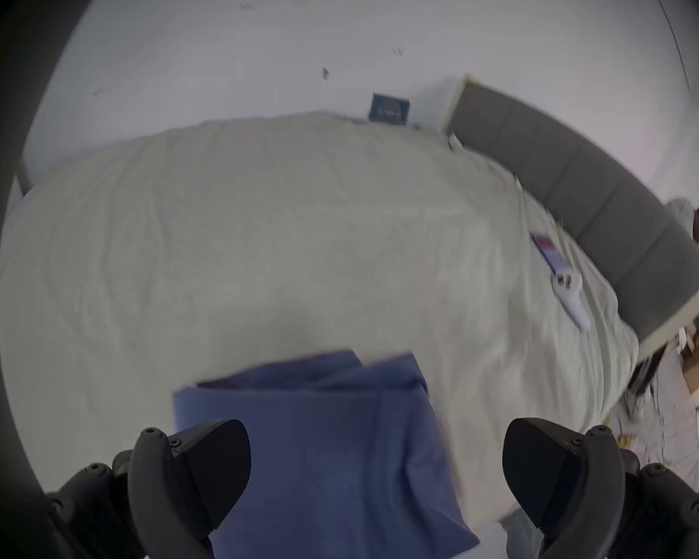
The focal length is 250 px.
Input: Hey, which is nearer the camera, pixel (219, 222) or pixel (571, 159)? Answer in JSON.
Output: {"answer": "pixel (219, 222)"}
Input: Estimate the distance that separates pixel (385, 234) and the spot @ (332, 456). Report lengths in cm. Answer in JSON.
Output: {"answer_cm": 31.1}
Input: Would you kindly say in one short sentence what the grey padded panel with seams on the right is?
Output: It is the headboard of a bed.
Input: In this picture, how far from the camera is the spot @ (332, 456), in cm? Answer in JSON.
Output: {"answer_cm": 16.7}
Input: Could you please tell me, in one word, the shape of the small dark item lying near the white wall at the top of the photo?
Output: Rectangular
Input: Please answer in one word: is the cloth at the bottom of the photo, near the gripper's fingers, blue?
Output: Yes
